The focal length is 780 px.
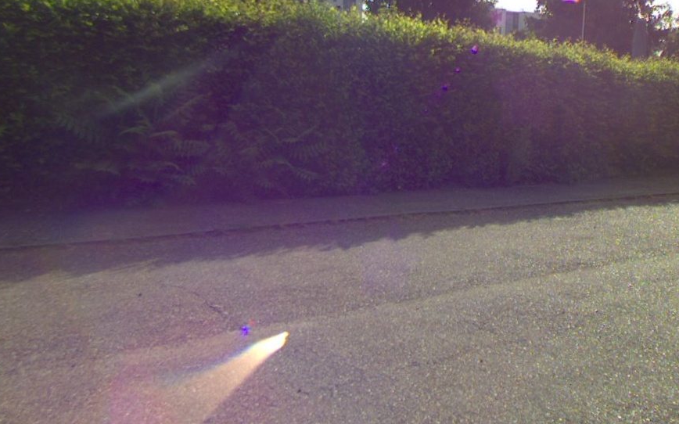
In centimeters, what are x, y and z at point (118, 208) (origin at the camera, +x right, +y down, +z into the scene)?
(-222, -5, 812)

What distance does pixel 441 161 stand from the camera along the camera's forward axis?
1103 cm

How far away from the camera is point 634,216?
9603mm

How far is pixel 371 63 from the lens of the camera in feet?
33.7

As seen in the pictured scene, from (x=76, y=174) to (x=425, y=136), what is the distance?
4743mm

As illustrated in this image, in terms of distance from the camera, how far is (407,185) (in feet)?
35.9

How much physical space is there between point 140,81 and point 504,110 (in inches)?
229

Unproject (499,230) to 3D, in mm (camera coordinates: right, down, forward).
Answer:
(1692, 187, 8143)

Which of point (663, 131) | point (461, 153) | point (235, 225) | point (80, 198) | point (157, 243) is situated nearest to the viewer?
point (157, 243)

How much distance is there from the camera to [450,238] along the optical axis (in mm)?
7590

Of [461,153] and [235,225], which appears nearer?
[235,225]

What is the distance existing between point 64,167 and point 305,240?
2.79 m

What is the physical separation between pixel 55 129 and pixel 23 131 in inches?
12.3

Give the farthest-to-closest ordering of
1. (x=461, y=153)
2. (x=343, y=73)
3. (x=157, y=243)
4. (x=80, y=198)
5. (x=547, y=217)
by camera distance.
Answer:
(x=461, y=153) → (x=343, y=73) → (x=547, y=217) → (x=80, y=198) → (x=157, y=243)

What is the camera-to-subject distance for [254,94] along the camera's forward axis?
9.35 m

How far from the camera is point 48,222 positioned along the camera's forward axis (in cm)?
727

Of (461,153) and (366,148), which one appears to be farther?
(461,153)

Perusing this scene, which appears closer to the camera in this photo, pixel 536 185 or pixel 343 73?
pixel 343 73

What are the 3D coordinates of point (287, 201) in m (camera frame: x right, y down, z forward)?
(-0.58, -0.13, 8.98)

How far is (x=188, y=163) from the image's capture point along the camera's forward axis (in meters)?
8.75

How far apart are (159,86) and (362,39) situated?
10.4ft

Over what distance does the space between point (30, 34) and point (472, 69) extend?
609 centimetres

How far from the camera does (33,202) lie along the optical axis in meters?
8.06
